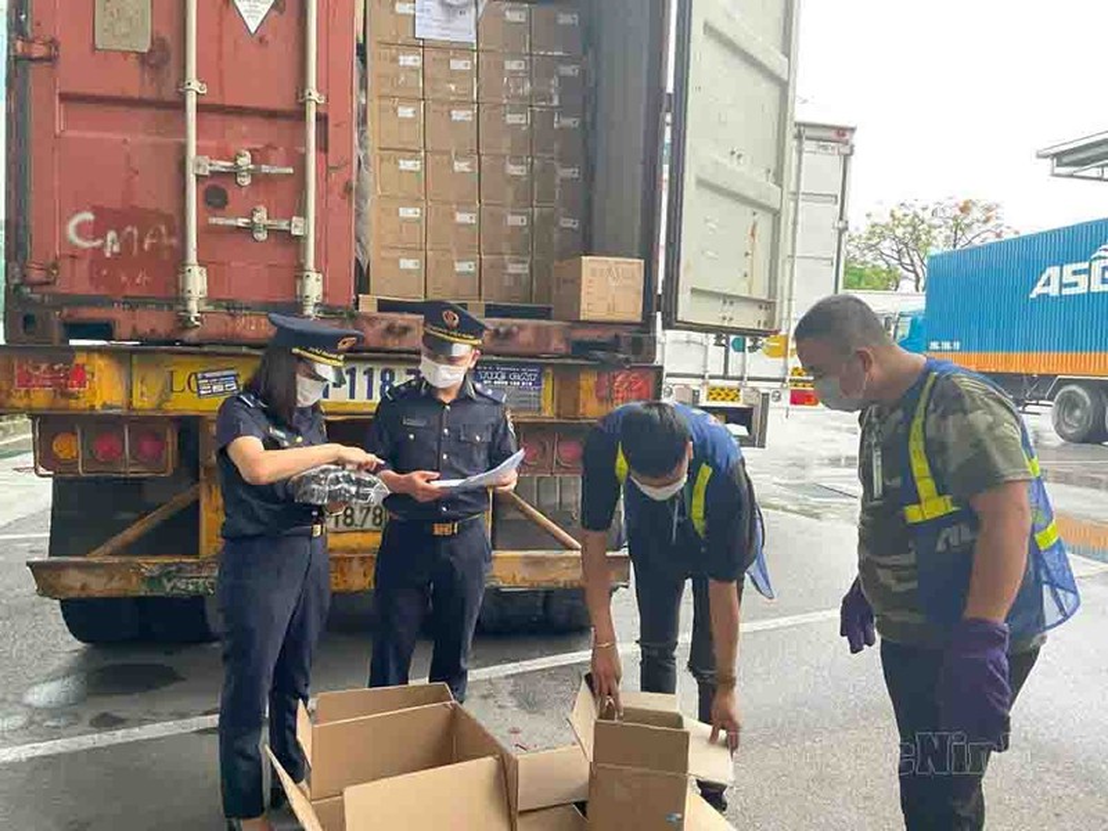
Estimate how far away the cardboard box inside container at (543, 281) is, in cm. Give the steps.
Opposite edges: (543, 258), (540, 305)
True size ~ 22.8 cm
Size in pixels = sqrt((543 - 540)**2 + (305 - 258)**2) = 47 px
Focal length ~ 930 px
Distance = focal length * true size / size in pixels = 930 * 22.8 / 47 = 451.1 cm
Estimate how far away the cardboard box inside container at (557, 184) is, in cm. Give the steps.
Opposite edges: (554, 159), (554, 207)
True size ~ 23.4 cm
Size in pixels = 207 - 159 = 48 px
Distance = focal length * true size / size in pixels = 930 * 23.4 / 48 = 453.4 cm
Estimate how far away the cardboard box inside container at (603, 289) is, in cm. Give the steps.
Opposite edges: (552, 289), (644, 289)
True size ~ 38.8 cm
Size in pixels = 644 - 552 = 92 px
Distance = focal length * true size / size in pixels = 930 * 38.8 / 92 = 392.2 cm
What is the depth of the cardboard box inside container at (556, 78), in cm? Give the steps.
Opposite edges: (556, 56), (556, 107)
True size ~ 24.5 cm
Size in pixels = 107 - 56 = 51 px
Distance = focal length * true size / size in pixels = 930 * 24.5 / 51 = 446.8 cm
